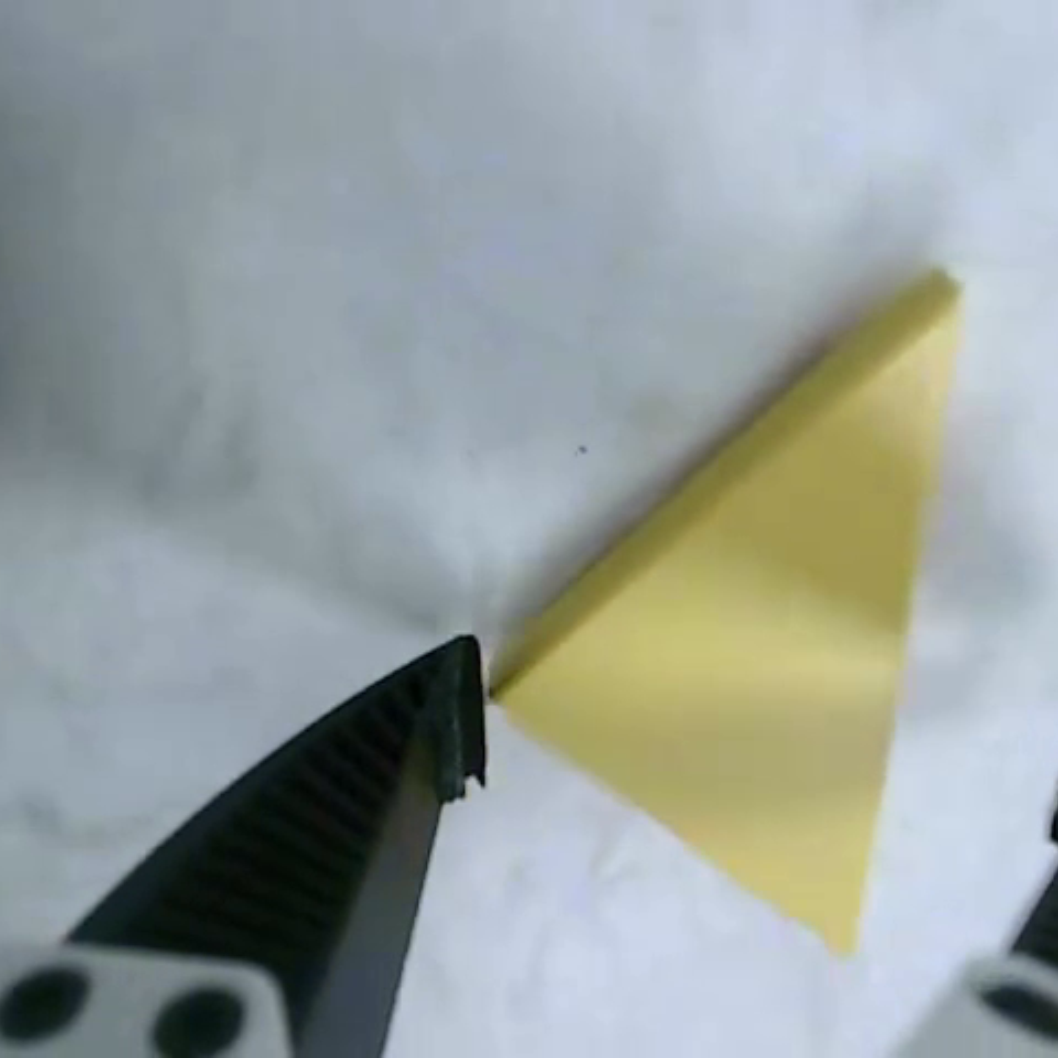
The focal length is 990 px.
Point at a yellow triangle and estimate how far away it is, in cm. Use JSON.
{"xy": [754, 664], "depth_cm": 12.1}
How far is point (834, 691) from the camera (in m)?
0.12
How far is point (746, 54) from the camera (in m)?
0.09
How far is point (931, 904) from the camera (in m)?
0.15
